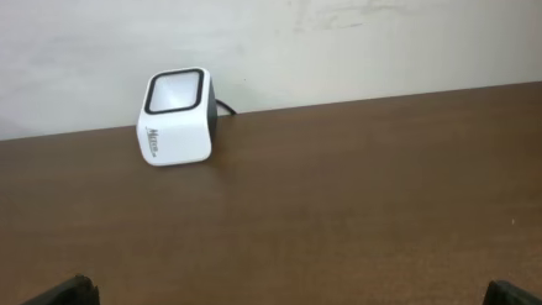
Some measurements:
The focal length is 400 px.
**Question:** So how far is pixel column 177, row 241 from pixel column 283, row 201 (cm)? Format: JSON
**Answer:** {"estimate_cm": 11.3}

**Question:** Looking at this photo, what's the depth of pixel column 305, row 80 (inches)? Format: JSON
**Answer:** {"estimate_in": 24.2}

